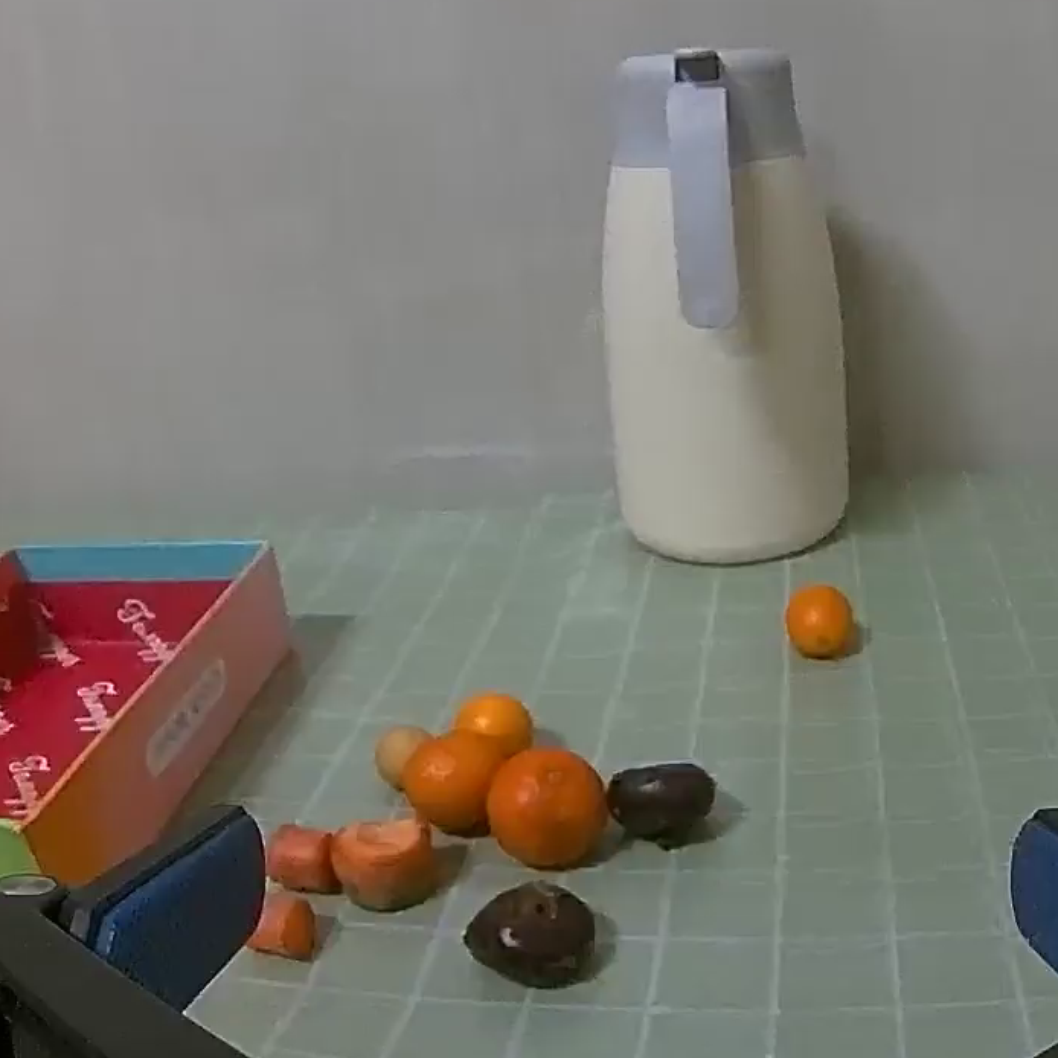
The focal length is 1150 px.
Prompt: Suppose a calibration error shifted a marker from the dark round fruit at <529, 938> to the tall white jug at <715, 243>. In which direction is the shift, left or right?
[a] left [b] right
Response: [b] right

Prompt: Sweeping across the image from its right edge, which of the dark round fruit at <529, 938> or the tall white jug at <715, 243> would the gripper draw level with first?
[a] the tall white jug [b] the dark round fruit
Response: [a] the tall white jug

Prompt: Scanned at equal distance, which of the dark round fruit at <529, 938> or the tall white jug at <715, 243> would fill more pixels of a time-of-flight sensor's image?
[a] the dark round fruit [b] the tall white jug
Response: [b] the tall white jug

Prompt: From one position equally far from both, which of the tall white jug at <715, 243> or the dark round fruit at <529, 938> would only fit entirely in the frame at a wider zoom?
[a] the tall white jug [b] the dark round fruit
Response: [a] the tall white jug

